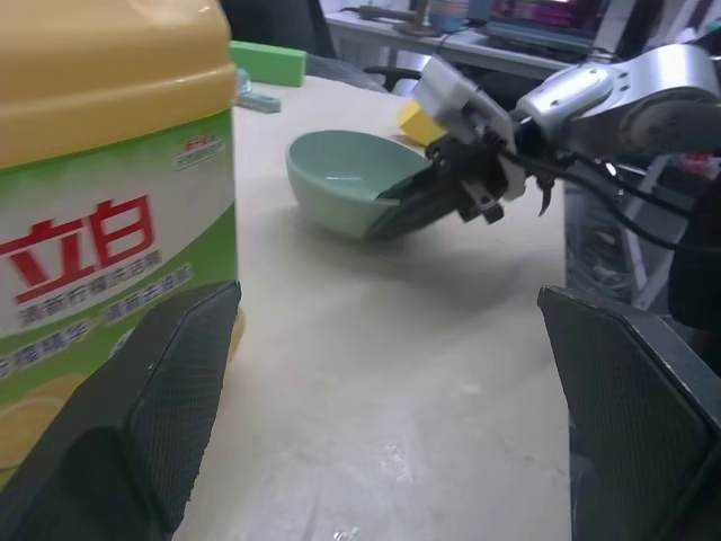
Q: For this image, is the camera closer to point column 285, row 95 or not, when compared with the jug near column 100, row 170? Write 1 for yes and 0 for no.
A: 0
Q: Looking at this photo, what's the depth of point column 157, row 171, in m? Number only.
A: 0.133
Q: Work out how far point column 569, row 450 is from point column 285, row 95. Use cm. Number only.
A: 64.4
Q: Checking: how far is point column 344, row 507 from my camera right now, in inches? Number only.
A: 7.7
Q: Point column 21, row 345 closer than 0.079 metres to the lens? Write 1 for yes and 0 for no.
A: 0
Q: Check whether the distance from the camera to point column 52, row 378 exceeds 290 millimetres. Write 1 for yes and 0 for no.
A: 0
